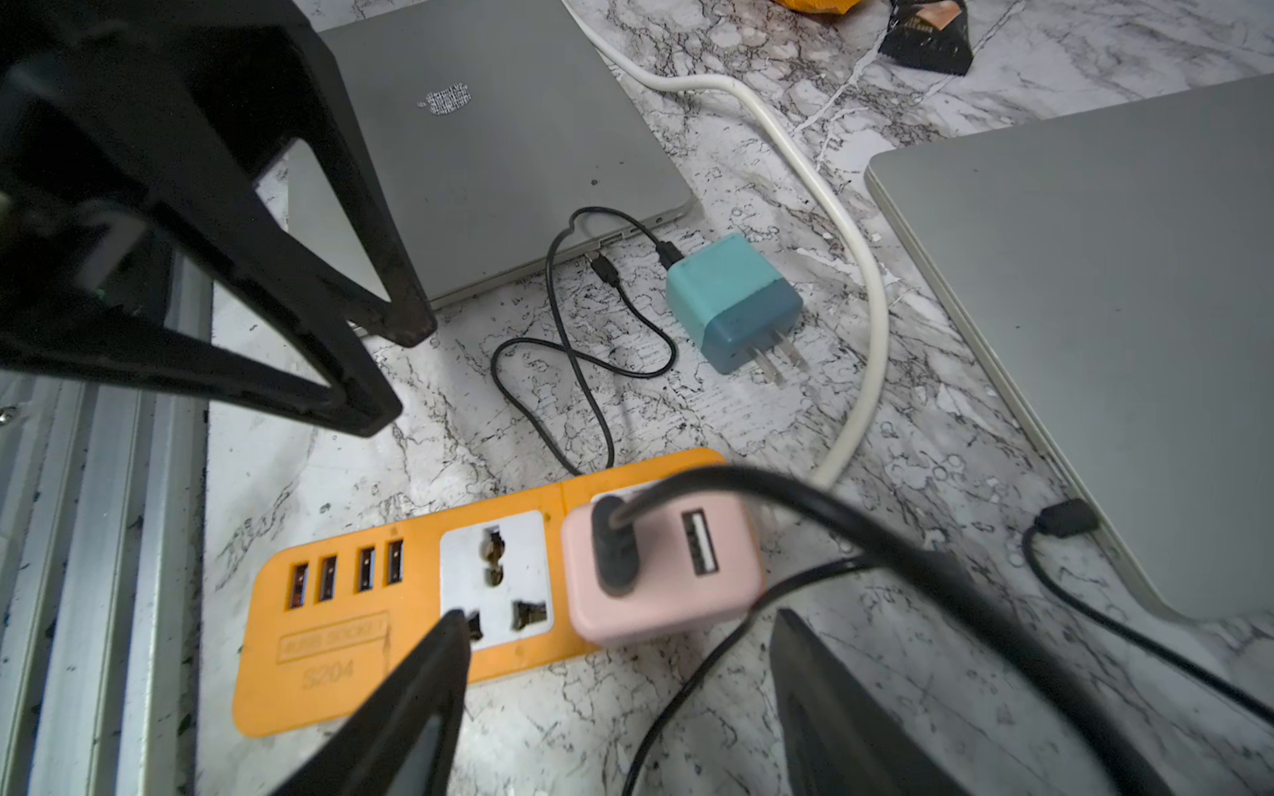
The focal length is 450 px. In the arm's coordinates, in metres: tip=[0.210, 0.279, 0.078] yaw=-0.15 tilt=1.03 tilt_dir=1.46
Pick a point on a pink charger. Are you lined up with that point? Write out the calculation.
Pink charger: pixel (662, 572)
Going straight down, the gripper lands at: (624, 641)
Error right in the picture ~ 0.008 m
Error up in the picture ~ 0.011 m
Picture right, in the arm's axes = (cos(yaw), sin(yaw)) = (cos(-0.15), sin(-0.15)) = (0.989, -0.149)
Picture up, in the arm's axes = (-sin(yaw), cos(yaw)) = (0.149, 0.989)
Move = error right * picture right + error up * picture up = 0.008 * (0.989, -0.149) + 0.011 * (0.149, 0.989) = (0.010, 0.010) m
New position = tip + move = (0.210, 0.279) + (0.010, 0.010) = (0.220, 0.289) m
Distance to move = sqrt(0.010**2 + 0.010**2) = 0.014 m
Lined up (within 0.02 m)? 0.014 < 0.02, so yes
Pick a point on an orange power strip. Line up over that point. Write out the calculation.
Orange power strip: pixel (413, 551)
Going straight down, the gripper lands at: (624, 641)
Error right in the picture ~ -0.072 m
Error up in the picture ~ 0.027 m
Picture right, in the arm's axes = (cos(yaw), sin(yaw)) = (cos(-0.15), sin(-0.15)) = (0.989, -0.149)
Picture up, in the arm's axes = (-sin(yaw), cos(yaw)) = (0.149, 0.989)
Move = error right * picture right + error up * picture up = -0.072 * (0.989, -0.149) + 0.027 * (0.149, 0.989) = (-0.067, 0.037) m
New position = tip + move = (0.210, 0.279) + (-0.067, 0.037) = (0.143, 0.316) m
Distance to move = sqrt((-0.067)**2 + 0.037**2) = 0.077 m
Lined up to begin with (within 0.02 m)? 0.077 >= 0.02, so no
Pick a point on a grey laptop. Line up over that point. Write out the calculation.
Grey laptop: pixel (1104, 288)
Going straight down, the gripper lands at: (624, 641)
Error right in the picture ~ 0.203 m
Error up in the picture ~ 0.129 m
Picture right, in the arm's axes = (cos(yaw), sin(yaw)) = (cos(-0.15), sin(-0.15)) = (0.989, -0.149)
Picture up, in the arm's axes = (-sin(yaw), cos(yaw)) = (0.149, 0.989)
Move = error right * picture right + error up * picture up = 0.203 * (0.989, -0.149) + 0.129 * (0.149, 0.989) = (0.220, 0.097) m
New position = tip + move = (0.210, 0.279) + (0.220, 0.097) = (0.430, 0.376) m
Distance to move = sqrt(0.220**2 + 0.097**2) = 0.240 m
Lined up to begin with (within 0.02 m)? 0.240 >= 0.02, so no
